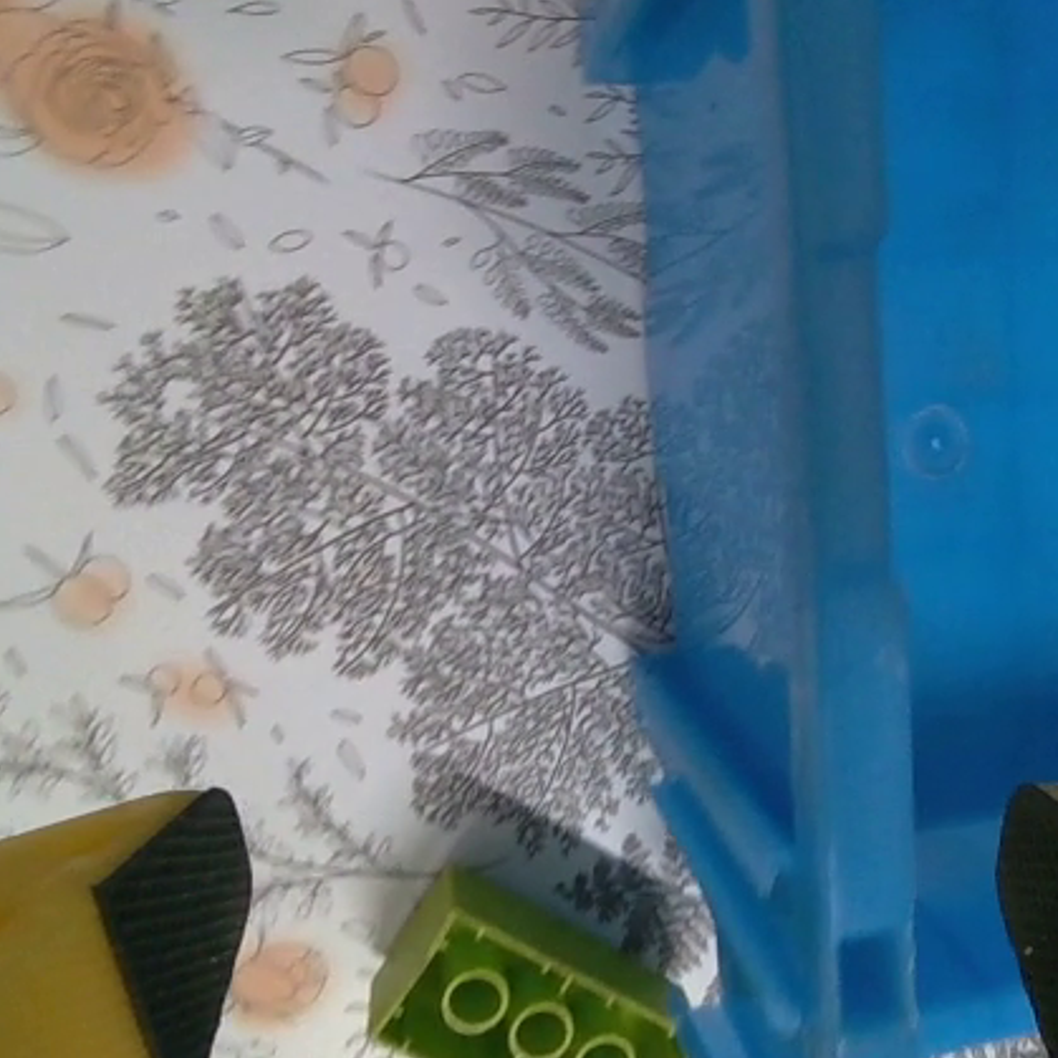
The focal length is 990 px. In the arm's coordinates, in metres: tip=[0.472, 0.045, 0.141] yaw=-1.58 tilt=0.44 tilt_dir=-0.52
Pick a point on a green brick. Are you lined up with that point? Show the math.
Green brick: at (526, 1003)
Where the gripper would land: (491, 594)
Gap right in the image ≈ 0.003 m
Gap up in the image ≈ -0.083 m
Image right, in the arm's axes = (cos(yaw), sin(yaw)) = (cos(-1.58), sin(-1.58)) = (-0.009, -1.000)
Image up, in the arm's axes = (-sin(yaw), cos(yaw)) = (1.000, -0.009)
Move = gap right · image right + gap up · image up = 0.003 · (-0.009, -1.000) + (-0.083) · (1.000, -0.009) = (-0.083, -0.002) m
Target = tip + move = (0.472, 0.045) + (-0.083, -0.002) = (0.389, 0.043) m
Distance to move = √((-0.083)² + (-0.002)²) = 0.083 m
Lined up (within 0.02 m)? 0.083 ≥ 0.02, so no
